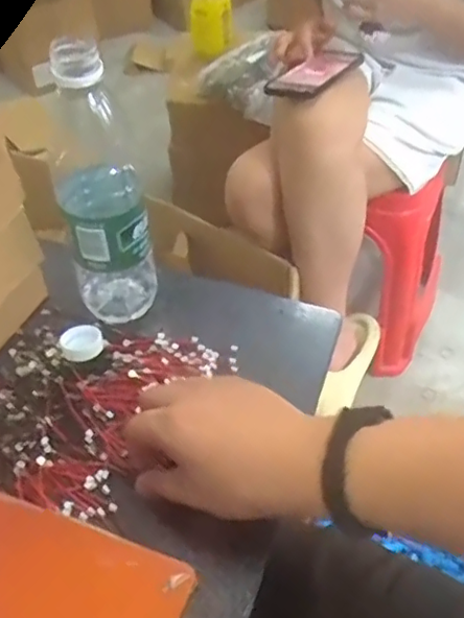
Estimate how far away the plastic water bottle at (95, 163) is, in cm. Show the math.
Opposite edges: (61, 37), (126, 323)
Actual size ≈ 21.9 cm
Size in the image = √((126 - 61)² + (323 - 37)²) = 293 px
Focal length ≈ 620 px
Depth = focal length · actual size / size in the image = 620 · 21.9 / 293 = 46.3 cm
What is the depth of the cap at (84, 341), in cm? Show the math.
Opposite edges: (58, 343), (104, 343)
Actual size ≈ 3.7 cm
Size in the image = 104 - 58 = 46 px
Depth = focal length · actual size / size in the image = 620 · 3.7 / 46 = 49.9 cm
